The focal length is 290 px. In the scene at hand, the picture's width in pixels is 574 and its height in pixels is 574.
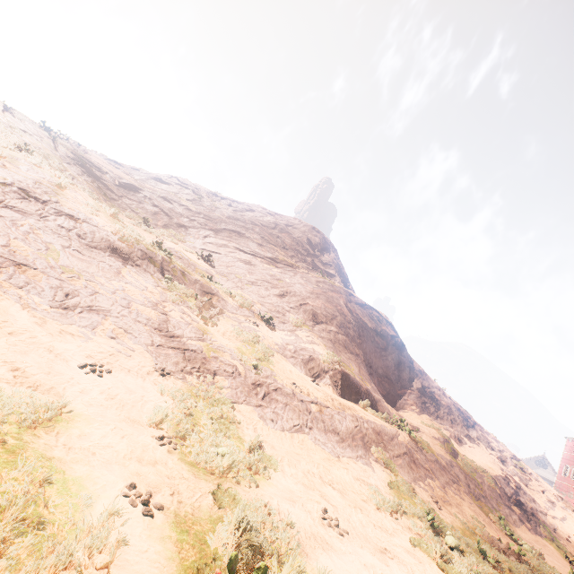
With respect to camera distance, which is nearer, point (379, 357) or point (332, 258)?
point (379, 357)

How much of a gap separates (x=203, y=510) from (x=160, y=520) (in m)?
0.71

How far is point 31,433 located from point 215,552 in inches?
109

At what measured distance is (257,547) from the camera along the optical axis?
145 inches

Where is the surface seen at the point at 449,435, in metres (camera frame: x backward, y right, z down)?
(-20.39, 11.57, 10.55)

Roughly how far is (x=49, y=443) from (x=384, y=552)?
609 centimetres

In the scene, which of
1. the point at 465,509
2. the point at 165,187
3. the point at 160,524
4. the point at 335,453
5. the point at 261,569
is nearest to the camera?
the point at 261,569

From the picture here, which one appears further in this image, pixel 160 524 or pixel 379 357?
pixel 379 357

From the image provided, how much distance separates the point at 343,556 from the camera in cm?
471

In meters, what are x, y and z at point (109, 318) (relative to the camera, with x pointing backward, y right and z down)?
(-8.02, -4.95, 0.89)

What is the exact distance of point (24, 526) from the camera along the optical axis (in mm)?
2541

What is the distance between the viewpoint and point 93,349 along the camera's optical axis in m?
6.84

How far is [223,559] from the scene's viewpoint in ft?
10.8

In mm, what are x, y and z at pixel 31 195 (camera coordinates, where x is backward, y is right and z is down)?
(-9875, -8779, -3163)

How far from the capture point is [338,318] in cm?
2053

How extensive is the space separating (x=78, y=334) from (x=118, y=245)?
16.4 feet

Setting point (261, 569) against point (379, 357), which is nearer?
point (261, 569)

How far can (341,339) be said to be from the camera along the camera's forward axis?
18922 millimetres

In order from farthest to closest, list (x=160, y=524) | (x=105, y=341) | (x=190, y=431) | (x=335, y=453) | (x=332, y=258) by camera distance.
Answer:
(x=332, y=258) > (x=335, y=453) > (x=105, y=341) > (x=190, y=431) > (x=160, y=524)

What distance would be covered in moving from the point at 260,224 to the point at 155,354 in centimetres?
2764

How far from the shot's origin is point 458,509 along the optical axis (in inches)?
429

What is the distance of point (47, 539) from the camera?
2.42 m

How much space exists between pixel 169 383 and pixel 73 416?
9.74 feet
